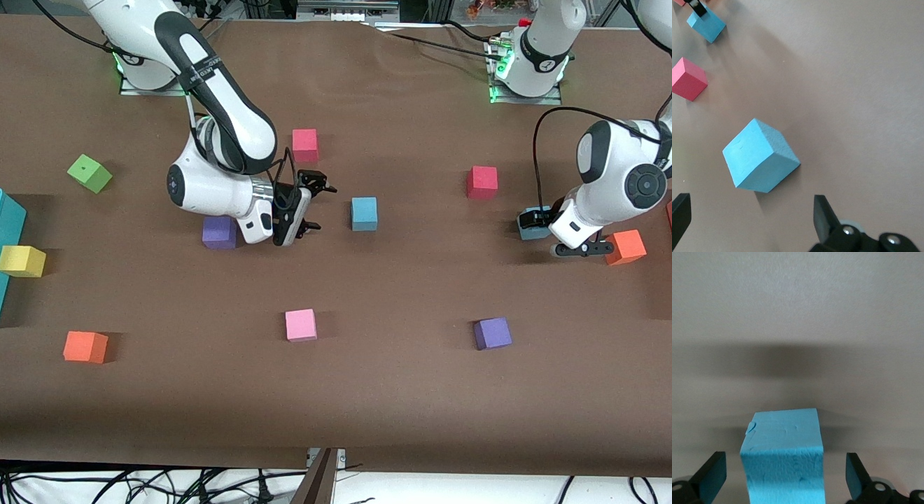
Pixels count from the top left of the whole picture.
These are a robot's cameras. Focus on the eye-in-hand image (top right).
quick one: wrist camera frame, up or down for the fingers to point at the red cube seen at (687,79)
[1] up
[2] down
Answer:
[1]
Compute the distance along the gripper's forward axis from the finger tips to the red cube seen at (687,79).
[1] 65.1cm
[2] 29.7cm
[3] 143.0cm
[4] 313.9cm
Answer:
[2]
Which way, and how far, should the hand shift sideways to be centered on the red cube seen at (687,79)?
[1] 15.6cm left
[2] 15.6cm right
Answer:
[1]
